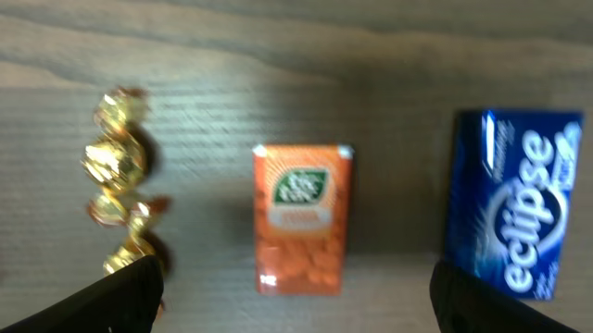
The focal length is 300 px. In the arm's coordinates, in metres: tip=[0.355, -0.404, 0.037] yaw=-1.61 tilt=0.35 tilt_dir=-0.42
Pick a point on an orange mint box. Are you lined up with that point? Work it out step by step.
Orange mint box: at (299, 218)
Spot straight below the gripper: (286, 245)
Offset right in the picture ≈ 0.005 m
Offset up in the picture ≈ 0.012 m
Picture right, in the arm's axes = (cos(yaw), sin(yaw)) = (cos(-1.61), sin(-1.61)) = (-0.039, -0.999)
Picture up, in the arm's axes = (-sin(yaw), cos(yaw)) = (0.999, -0.039)
Move = offset right × picture right + offset up × picture up = 0.005 × (-0.039, -0.999) + 0.012 × (0.999, -0.039) = (0.012, -0.005) m
New position = tip + move = (0.355, -0.404) + (0.012, -0.005) = (0.367, -0.409) m
Length of the move = √(0.012² + (-0.005)²) = 0.013 m
Lined up (within 0.02 m)? 0.013 < 0.02, so yes
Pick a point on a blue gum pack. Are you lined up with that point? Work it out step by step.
Blue gum pack: at (512, 204)
Spot straight below the gripper: (286, 245)
Offset right in the picture ≈ 0.083 m
Offset up in the picture ≈ 0.020 m
Picture right, in the arm's axes = (cos(yaw), sin(yaw)) = (cos(-1.61), sin(-1.61)) = (-0.039, -0.999)
Picture up, in the arm's axes = (-sin(yaw), cos(yaw)) = (0.999, -0.039)
Move = offset right × picture right + offset up × picture up = 0.083 × (-0.039, -0.999) + 0.020 × (0.999, -0.039) = (0.017, -0.084) m
New position = tip + move = (0.355, -0.404) + (0.017, -0.084) = (0.372, -0.488) m
Length of the move = √(0.017² + (-0.084)²) = 0.086 m
Lined up (within 0.02 m)? 0.086 ≥ 0.02, so no
